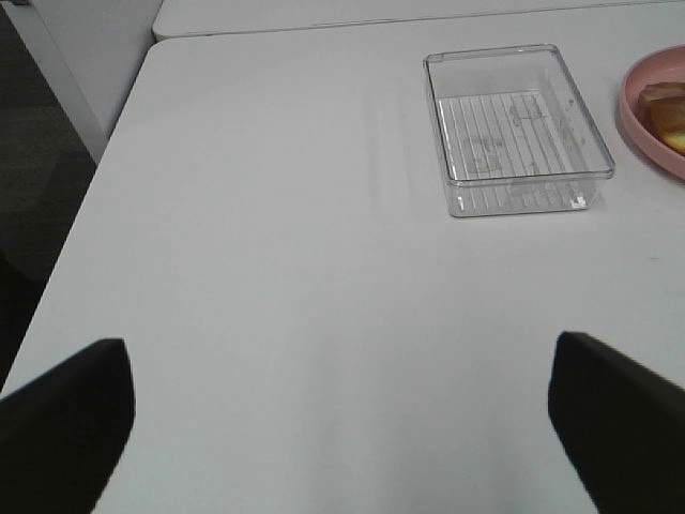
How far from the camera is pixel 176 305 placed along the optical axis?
42.8 cm

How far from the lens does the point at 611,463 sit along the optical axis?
0.324ft

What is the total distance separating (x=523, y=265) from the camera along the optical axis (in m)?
0.430

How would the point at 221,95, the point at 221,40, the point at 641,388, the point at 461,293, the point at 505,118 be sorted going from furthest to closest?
the point at 221,40 > the point at 221,95 > the point at 505,118 > the point at 461,293 > the point at 641,388

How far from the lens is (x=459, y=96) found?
22.72 inches

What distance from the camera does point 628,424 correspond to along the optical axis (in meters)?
0.093

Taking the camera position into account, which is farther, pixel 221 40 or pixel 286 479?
pixel 221 40

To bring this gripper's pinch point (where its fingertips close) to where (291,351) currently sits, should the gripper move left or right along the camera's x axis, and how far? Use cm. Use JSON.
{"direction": "left", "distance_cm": 3.6}

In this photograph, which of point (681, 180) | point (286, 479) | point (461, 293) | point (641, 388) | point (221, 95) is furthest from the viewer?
point (221, 95)

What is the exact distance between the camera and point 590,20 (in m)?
0.652

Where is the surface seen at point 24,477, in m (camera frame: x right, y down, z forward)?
(-0.048, 0.037, 0.081)

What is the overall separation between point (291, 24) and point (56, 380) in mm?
676

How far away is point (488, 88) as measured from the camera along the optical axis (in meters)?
0.574

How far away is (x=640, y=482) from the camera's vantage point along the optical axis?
9.0 centimetres

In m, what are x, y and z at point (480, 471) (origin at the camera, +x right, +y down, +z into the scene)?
(0.087, 0.148, 0.330)

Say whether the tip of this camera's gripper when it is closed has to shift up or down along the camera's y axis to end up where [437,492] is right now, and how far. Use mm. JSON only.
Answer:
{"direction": "down", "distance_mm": 126}

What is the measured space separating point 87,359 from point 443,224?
15.23 inches

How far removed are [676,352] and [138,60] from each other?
0.649 meters

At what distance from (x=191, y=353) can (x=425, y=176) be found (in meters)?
0.263

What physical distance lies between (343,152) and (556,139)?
0.686 ft

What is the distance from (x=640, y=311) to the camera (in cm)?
39.5

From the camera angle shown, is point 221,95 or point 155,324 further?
point 221,95

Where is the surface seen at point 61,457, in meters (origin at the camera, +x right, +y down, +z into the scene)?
(-0.048, 0.039, 0.093)

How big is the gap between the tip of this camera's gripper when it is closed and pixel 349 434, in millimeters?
252

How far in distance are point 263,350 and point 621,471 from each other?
322mm

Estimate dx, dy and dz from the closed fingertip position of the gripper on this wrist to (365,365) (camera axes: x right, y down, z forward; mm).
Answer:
(18, 64, 261)
